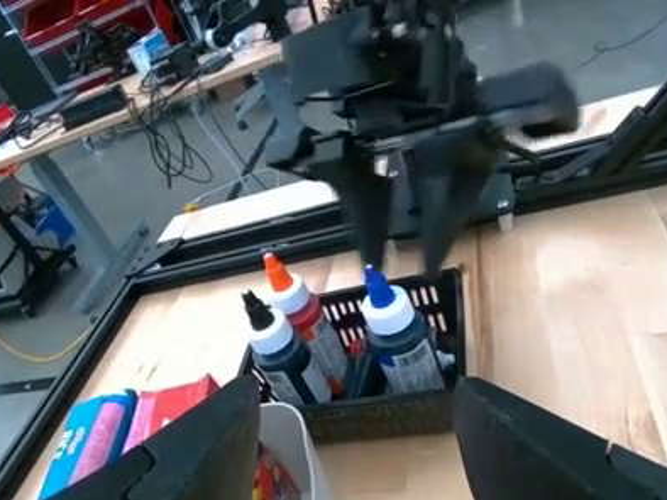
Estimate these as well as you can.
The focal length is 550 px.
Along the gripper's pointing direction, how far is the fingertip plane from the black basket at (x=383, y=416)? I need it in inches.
Approx. 7.8 in.
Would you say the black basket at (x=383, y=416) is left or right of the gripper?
right
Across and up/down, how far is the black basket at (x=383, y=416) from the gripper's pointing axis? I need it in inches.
Right 1.3 in, then down 4.7 in.
